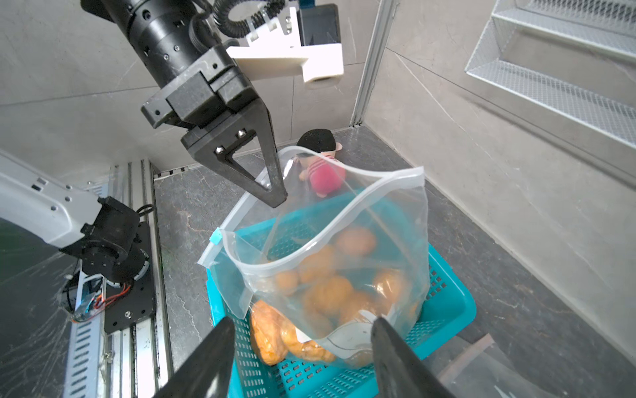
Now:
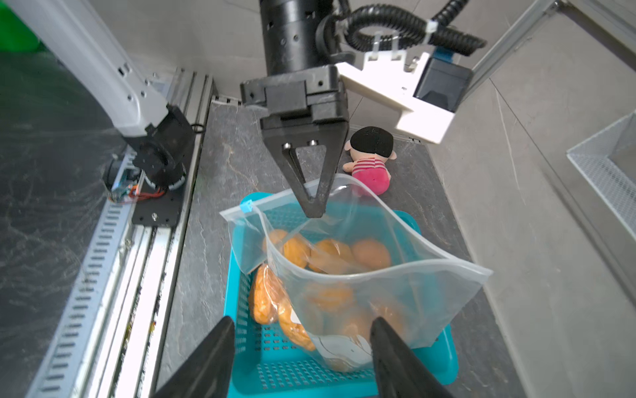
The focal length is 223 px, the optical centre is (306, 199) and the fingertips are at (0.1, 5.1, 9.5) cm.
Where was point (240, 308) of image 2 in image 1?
[246, 359]
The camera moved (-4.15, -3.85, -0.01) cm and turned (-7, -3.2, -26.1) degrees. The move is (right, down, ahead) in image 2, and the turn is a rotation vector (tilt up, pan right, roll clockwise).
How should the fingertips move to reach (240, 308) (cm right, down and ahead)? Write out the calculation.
Match in image 1: (246, 359)
Lens distortion: small, but non-square pixels can throw off triangulation
Depth ≈ 30.4 cm
Right of the camera ≈ -9.0 cm
Down from the camera ≈ 13.9 cm
Offset = (right, down, depth) − fingertips = (-9.0, 13.9, 30.4) − (0.1, 5.1, 9.5) = (-9.1, 8.8, 20.9) cm
Would the fingertips close on that exact spot? no
